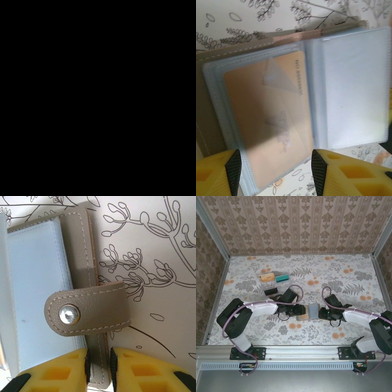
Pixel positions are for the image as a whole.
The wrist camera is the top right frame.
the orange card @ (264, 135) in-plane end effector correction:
Left: 0.8cm and up: 0.6cm.
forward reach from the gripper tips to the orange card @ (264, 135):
1.2cm.
